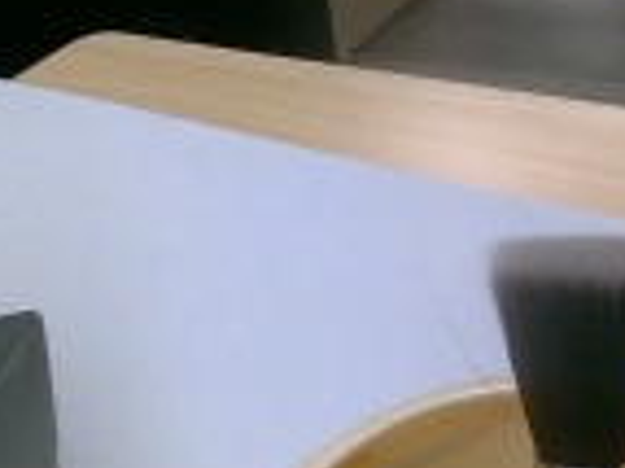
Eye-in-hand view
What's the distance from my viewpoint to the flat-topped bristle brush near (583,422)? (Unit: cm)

12.1 cm

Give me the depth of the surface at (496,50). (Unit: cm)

185.3 cm

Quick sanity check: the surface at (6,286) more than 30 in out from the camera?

no

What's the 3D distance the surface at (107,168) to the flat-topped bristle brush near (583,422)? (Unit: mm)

362 mm

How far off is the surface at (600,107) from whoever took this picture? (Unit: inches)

16.9 in

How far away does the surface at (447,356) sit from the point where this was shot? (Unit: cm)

30.0 cm

